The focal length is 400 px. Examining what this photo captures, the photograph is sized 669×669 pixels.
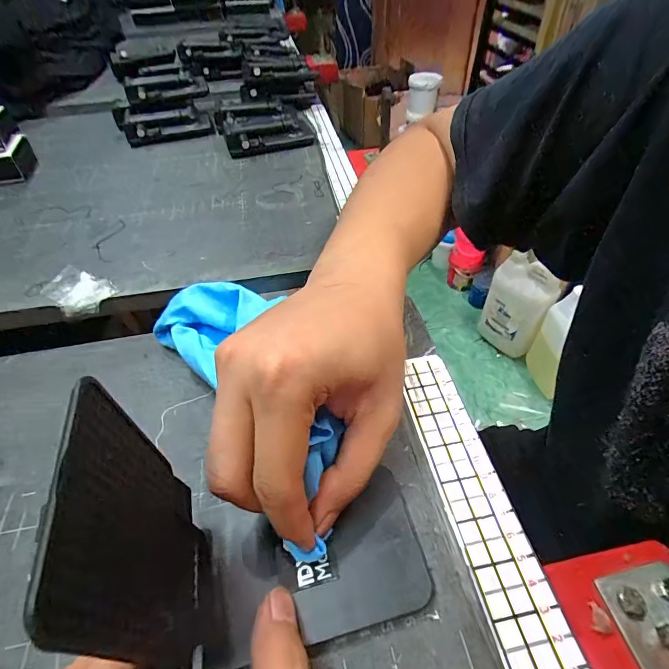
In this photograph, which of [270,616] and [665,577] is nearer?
[270,616]

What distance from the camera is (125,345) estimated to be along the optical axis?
0.920ft

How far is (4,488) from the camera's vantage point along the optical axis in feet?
0.701

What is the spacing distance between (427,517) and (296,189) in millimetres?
340

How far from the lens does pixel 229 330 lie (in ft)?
0.872

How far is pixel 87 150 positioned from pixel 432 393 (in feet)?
1.718

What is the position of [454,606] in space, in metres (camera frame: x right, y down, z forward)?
(0.052, 0.117, 0.171)

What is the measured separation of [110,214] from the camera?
0.394 m

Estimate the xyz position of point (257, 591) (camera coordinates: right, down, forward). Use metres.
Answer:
(-0.033, 0.111, 0.171)

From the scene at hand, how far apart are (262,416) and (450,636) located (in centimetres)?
12.2

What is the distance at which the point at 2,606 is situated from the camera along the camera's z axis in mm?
177

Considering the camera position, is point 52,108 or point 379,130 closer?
point 52,108

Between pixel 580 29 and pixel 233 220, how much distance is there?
0.294m

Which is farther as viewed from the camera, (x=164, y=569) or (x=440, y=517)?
(x=440, y=517)

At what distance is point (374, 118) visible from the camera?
2314mm

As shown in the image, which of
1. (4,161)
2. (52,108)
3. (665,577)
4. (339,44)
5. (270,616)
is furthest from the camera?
(339,44)

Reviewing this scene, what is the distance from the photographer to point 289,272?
329 millimetres

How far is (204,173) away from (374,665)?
1.519 feet

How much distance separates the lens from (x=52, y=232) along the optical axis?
0.379 meters

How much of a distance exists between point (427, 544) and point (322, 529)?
0.053 meters

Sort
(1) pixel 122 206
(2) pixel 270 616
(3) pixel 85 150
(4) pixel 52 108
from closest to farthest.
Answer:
(2) pixel 270 616, (1) pixel 122 206, (3) pixel 85 150, (4) pixel 52 108

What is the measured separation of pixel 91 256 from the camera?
1.150 feet

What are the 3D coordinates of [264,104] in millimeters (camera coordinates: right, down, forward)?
(-93, -307, 529)
